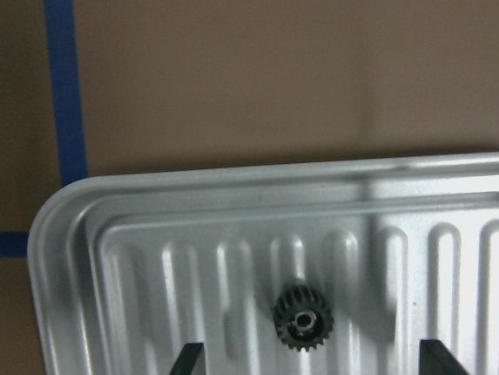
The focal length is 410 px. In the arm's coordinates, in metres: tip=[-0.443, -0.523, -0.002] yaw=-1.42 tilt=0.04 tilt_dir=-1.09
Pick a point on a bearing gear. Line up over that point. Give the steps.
Bearing gear: at (302, 321)
Where the gripper would land: (308, 349)
Gap right in the image ≈ -0.003 m
Gap up in the image ≈ 0.016 m
Image right, in the arm's axes = (cos(yaw), sin(yaw)) = (cos(-1.42), sin(-1.42)) = (0.150, -0.989)
Image up, in the arm's axes = (-sin(yaw), cos(yaw)) = (0.989, 0.150)
Move = gap right * image right + gap up * image up = -0.003 * (0.150, -0.989) + 0.016 * (0.989, 0.150) = (0.015, 0.005) m
Target = tip + move = (-0.443, -0.523) + (0.015, 0.005) = (-0.428, -0.518) m
Length of the move = sqrt(0.015^2 + 0.005^2) = 0.016 m
Lined up to begin with (within 0.02 m)? 0.016 < 0.02, so yes
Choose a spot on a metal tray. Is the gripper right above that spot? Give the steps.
Metal tray: at (54, 262)
Where the gripper would land: (308, 349)
Gap right in the image ≈ -0.096 m
Gap up in the image ≈ 0.041 m
Image right, in the arm's axes = (cos(yaw), sin(yaw)) = (cos(-1.42), sin(-1.42)) = (0.150, -0.989)
Image up, in the arm's axes = (-sin(yaw), cos(yaw)) = (0.989, 0.150)
Move = gap right * image right + gap up * image up = -0.096 * (0.150, -0.989) + 0.041 * (0.989, 0.150) = (0.026, 0.101) m
Target = tip + move = (-0.443, -0.523) + (0.026, 0.101) = (-0.417, -0.422) m
Length of the move = sqrt(0.026^2 + 0.101^2) = 0.104 m
Lined up (within 0.02 m)? 0.104 >= 0.02, so no
